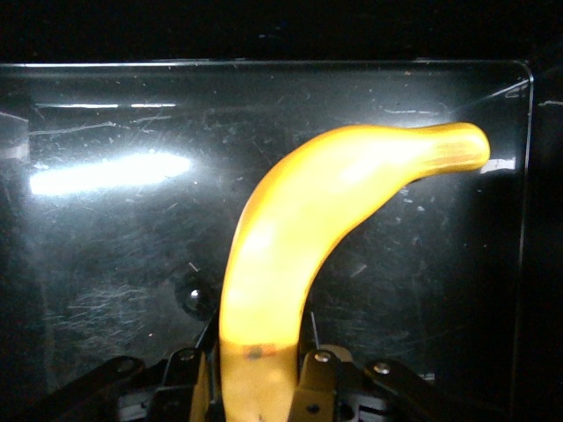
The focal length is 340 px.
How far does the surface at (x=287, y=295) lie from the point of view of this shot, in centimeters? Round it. Around 11 centimeters
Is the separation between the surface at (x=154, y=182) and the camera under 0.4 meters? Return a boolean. True
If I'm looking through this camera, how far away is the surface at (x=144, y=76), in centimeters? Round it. Around 15 centimeters
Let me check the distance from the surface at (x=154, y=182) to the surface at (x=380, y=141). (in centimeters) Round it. Around 10 centimeters
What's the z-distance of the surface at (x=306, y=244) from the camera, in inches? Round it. Around 4 inches
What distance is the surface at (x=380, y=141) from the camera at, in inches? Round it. Around 5 inches
